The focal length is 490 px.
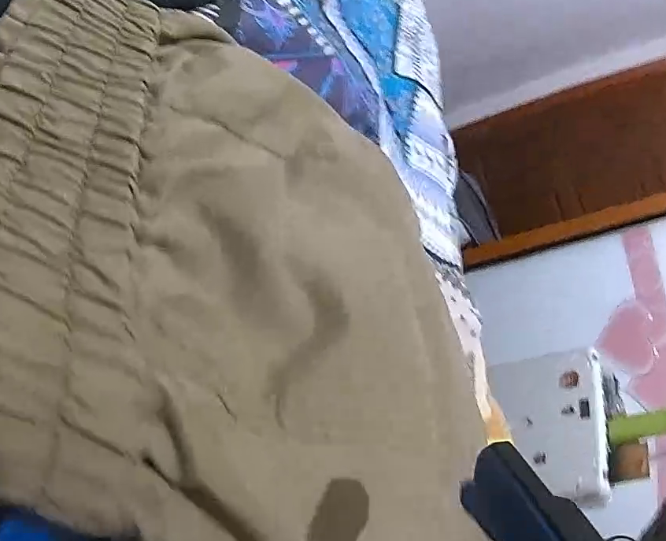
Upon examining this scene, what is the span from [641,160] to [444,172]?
1.853 meters

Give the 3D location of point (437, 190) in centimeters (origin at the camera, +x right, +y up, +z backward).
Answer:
(13.4, 10.3, -60.4)

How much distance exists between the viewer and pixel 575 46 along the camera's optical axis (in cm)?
198.9

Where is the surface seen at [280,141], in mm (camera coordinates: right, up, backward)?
(-19, 49, -178)

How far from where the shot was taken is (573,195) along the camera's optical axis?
2057 mm

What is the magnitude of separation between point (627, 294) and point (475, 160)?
128.0 centimetres

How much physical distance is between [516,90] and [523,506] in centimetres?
264.2

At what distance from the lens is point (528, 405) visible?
3.514ft

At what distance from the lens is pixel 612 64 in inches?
79.88

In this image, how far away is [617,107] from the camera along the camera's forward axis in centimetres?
199.0

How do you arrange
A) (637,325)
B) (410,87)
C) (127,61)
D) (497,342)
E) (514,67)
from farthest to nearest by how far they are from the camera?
(514,67) > (497,342) > (637,325) > (410,87) > (127,61)

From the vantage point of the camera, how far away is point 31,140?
0.115m

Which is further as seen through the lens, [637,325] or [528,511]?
[637,325]

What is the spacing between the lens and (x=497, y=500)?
0.289 feet

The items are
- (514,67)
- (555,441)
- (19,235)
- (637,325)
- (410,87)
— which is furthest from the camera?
(514,67)

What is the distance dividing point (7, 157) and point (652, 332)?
1.552 m

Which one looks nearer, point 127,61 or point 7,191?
point 7,191

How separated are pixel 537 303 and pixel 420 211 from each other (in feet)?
3.549

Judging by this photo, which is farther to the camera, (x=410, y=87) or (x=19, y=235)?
(x=410, y=87)

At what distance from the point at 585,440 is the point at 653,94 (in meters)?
1.861

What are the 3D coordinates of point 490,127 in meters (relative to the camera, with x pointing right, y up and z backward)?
(0.834, 0.752, -2.379)

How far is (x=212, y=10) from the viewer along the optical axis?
220mm

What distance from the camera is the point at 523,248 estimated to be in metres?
1.504
